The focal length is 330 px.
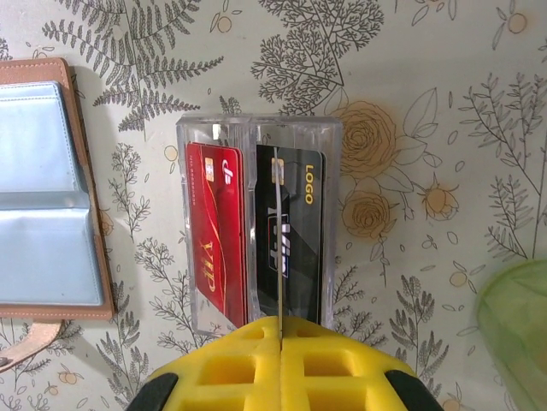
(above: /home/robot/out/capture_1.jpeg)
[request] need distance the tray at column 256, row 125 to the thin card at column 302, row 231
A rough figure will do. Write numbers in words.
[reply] Five centimetres
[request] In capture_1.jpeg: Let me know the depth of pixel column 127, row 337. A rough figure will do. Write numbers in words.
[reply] Twenty-three centimetres
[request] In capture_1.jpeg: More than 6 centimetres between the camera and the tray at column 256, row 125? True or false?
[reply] True
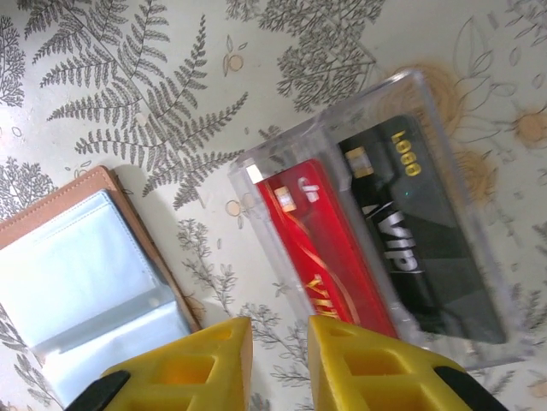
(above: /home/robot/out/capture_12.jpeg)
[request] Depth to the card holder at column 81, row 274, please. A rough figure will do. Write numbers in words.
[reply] Nineteen centimetres
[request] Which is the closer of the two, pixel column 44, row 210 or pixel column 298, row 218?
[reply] Pixel column 298, row 218
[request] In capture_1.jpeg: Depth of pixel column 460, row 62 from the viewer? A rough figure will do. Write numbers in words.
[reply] Sixteen centimetres
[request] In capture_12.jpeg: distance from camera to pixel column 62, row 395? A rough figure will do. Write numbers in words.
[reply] Twenty centimetres
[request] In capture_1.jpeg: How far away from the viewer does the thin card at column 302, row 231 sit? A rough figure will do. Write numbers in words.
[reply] Fourteen centimetres
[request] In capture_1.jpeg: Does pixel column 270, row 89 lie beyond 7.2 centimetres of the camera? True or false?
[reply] True
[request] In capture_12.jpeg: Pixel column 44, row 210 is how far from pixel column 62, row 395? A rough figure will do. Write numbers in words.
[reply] Eleven centimetres
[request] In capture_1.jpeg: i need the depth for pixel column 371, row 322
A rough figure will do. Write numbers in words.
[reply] Twenty centimetres
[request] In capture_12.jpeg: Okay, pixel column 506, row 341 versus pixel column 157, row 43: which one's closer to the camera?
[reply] Pixel column 506, row 341
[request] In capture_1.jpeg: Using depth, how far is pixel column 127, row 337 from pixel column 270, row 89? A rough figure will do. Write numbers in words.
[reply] Nineteen centimetres
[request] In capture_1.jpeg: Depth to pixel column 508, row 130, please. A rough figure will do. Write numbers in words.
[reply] Seventeen centimetres
